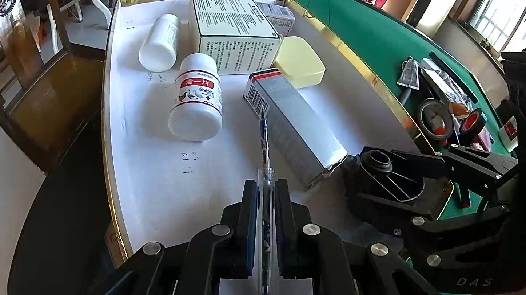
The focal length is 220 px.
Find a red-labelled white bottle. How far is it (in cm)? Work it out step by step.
Location: (196, 98)
Opposite edges: (176, 97), (221, 97)
Apparent size = 221 - 176 = 45 px
True size ≈ 2.8 cm
Distance from the camera = focal length · true size / apparent size = 220 · 2.8 / 45 = 13.7 cm
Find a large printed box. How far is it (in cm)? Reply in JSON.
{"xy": [232, 30], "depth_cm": 16.4}
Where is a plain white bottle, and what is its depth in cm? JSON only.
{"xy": [159, 42], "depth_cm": 15.2}
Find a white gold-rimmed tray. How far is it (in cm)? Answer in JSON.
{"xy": [159, 175], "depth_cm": 12.6}
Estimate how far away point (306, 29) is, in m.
0.256
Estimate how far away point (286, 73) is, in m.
0.193
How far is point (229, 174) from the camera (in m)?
0.140
